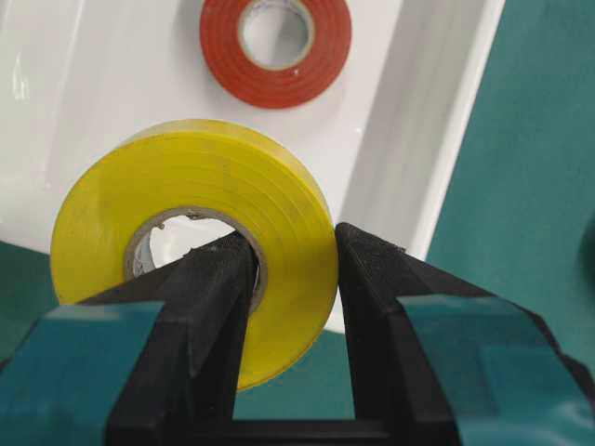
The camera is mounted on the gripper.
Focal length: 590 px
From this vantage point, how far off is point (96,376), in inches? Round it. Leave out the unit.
3
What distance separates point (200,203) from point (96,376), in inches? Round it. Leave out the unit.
3
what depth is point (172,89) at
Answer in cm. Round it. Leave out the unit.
31
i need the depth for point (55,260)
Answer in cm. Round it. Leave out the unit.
15
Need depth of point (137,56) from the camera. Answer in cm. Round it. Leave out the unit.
31
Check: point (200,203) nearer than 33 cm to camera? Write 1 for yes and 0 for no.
1
